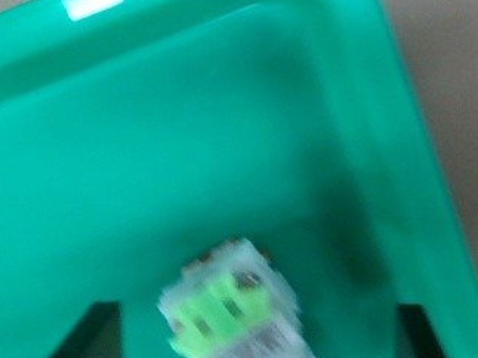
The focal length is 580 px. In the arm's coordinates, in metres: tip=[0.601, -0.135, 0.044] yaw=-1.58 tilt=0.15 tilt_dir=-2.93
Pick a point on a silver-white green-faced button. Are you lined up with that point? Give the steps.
Silver-white green-faced button: at (237, 332)
Spot straight below the gripper: (260, 283)
Error right in the picture ≈ -0.008 m
Error up in the picture ≈ -0.015 m
Picture right, in the arm's axes = (cos(yaw), sin(yaw)) = (cos(-1.58), sin(-1.58)) = (-0.009, -1.000)
Picture up, in the arm's axes = (-sin(yaw), cos(yaw)) = (1.000, -0.009)
Move = error right × picture right + error up × picture up = -0.008 × (-0.009, -1.000) + (-0.015) × (1.000, -0.009) = (-0.015, 0.008) m
Target = tip + move = (0.601, -0.135) + (-0.015, 0.008) = (0.586, -0.127) m
Distance to move = √((-0.015)² + 0.008²) = 0.017 m
Lined up (within 0.02 m)? 0.017 < 0.02, so yes
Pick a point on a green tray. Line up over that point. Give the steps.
Green tray: at (39, 161)
Spot straight below the gripper: (260, 283)
Error right in the picture ≈ -0.075 m
Error up in the picture ≈ 0.037 m
Picture right, in the arm's axes = (cos(yaw), sin(yaw)) = (cos(-1.58), sin(-1.58)) = (-0.009, -1.000)
Picture up, in the arm's axes = (-sin(yaw), cos(yaw)) = (1.000, -0.009)
Move = error right × picture right + error up × picture up = -0.075 × (-0.009, -1.000) + 0.037 × (1.000, -0.009) = (0.038, 0.075) m
Target = tip + move = (0.601, -0.135) + (0.038, 0.075) = (0.639, -0.060) m
Distance to move = √(0.038² + 0.075²) = 0.084 m
Lined up before moving (within 0.02 m)? 0.084 ≥ 0.02, so no
